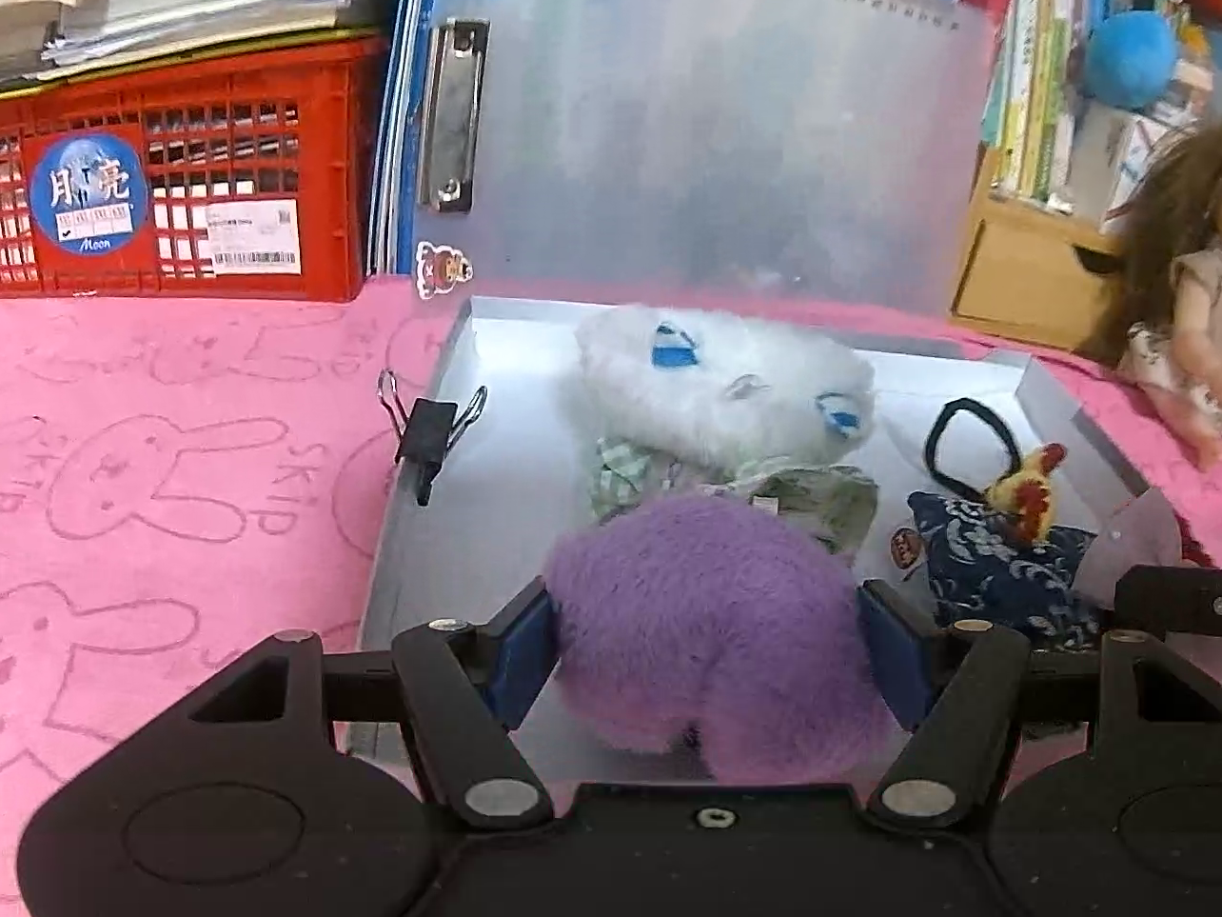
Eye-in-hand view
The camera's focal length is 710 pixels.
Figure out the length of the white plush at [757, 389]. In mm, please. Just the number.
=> 86
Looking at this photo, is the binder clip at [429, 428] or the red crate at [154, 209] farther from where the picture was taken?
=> red crate
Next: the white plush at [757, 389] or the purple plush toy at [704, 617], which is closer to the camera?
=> purple plush toy
